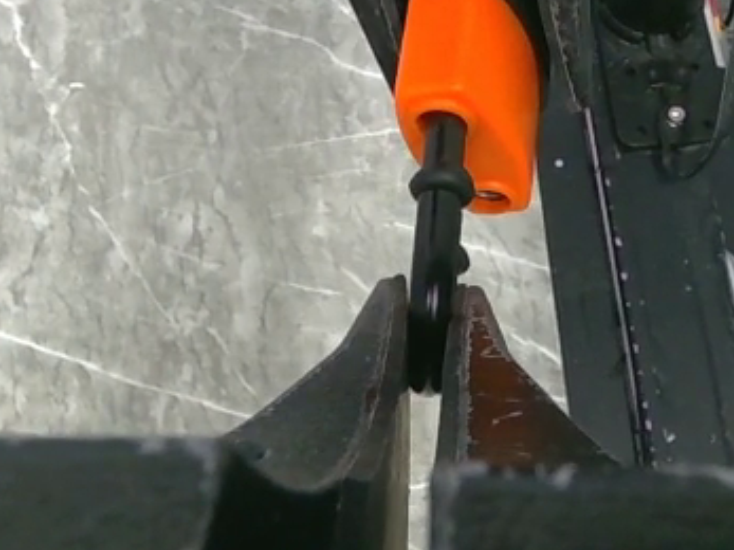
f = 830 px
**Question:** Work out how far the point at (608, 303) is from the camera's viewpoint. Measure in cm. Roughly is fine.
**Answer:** 46 cm, roughly.

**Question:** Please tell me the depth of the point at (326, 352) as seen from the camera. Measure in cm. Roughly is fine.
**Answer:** It's 47 cm away.

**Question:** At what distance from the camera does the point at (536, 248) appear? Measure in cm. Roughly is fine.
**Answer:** Approximately 47 cm.

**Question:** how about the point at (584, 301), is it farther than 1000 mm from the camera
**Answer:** No.

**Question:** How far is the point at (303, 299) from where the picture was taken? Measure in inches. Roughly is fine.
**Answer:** Depth: 19 in.

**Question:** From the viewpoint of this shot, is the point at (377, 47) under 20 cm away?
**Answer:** Yes.

